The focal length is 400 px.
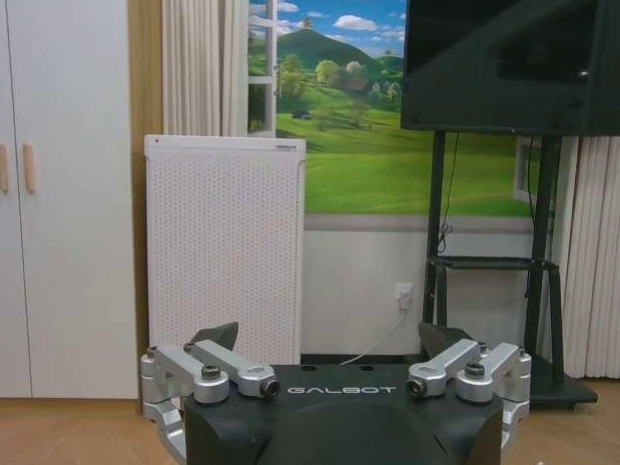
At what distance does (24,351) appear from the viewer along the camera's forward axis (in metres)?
1.47

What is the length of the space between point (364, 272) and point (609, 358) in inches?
49.15

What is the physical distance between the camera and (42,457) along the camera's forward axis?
50.07 inches

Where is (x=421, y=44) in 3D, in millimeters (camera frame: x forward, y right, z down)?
(1586, 444, -751)

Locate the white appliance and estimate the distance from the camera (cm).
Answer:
[225, 245], 140.3 cm

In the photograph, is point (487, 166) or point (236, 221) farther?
point (487, 166)

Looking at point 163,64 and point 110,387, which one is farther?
point 163,64

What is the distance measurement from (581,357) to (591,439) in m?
0.51

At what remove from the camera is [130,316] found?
57.23 inches

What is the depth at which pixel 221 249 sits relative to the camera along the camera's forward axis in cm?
140.4

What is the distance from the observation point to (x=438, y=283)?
1717 mm

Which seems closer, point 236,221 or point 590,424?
point 236,221

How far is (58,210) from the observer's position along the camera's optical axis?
4.603ft

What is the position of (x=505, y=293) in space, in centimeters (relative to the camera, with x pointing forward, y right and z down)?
(199.3, 99.1, 30.9)

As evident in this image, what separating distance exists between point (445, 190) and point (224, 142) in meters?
1.11

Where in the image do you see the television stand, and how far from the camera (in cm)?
(535,305), 187.8 cm

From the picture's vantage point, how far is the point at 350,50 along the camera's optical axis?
1842 mm

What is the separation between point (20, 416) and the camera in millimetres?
1485

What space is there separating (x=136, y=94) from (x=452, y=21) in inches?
49.41
